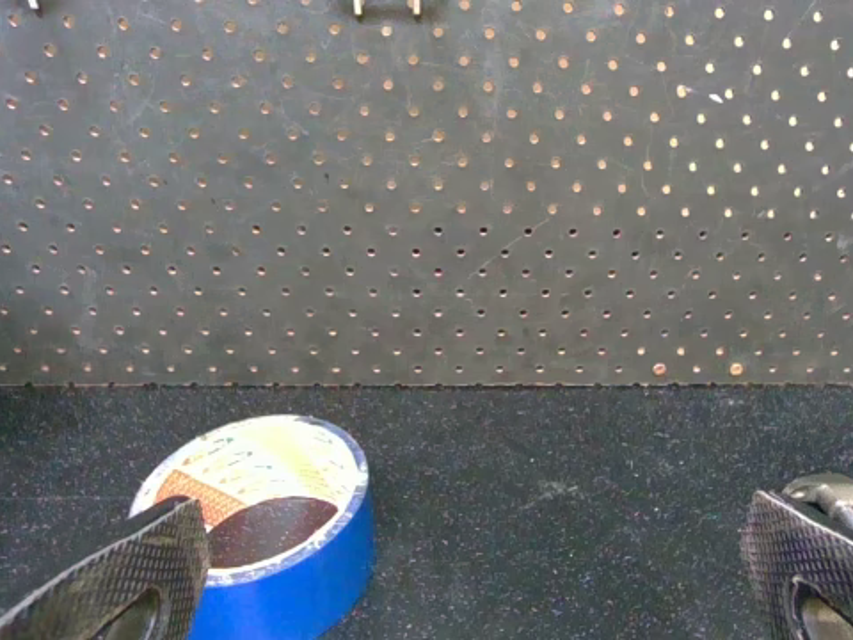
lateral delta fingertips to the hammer Something like 6.8 in to the right.
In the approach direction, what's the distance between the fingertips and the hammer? 5.6 in along the approach axis.
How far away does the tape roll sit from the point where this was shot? I'd estimate 11.1 in.
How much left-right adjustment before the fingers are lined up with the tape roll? Close to 4.0 in to the left.
